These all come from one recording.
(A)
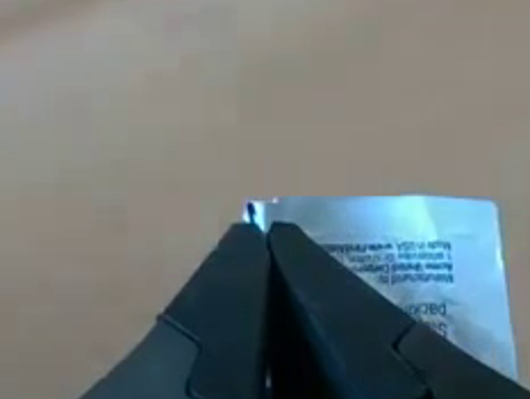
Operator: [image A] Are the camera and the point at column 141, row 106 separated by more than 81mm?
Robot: yes
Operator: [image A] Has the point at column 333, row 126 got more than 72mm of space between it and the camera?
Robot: yes
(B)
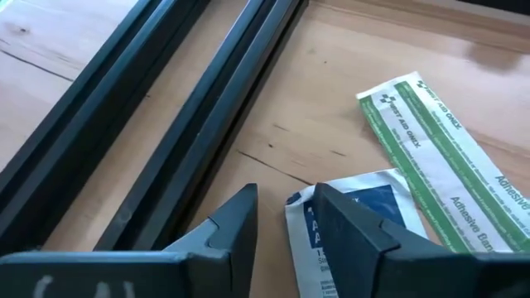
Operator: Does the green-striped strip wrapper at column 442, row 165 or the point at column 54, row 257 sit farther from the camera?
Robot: green-striped strip wrapper at column 442, row 165
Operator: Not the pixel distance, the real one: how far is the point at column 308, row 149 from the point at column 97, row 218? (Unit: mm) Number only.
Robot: 91
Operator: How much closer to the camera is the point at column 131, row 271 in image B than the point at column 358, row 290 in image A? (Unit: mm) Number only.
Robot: 51
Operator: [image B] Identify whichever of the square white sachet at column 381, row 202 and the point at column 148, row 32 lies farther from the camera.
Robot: point at column 148, row 32
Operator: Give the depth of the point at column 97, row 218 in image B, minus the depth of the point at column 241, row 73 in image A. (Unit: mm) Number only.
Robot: -68
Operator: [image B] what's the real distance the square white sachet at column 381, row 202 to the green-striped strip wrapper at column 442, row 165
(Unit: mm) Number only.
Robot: 29
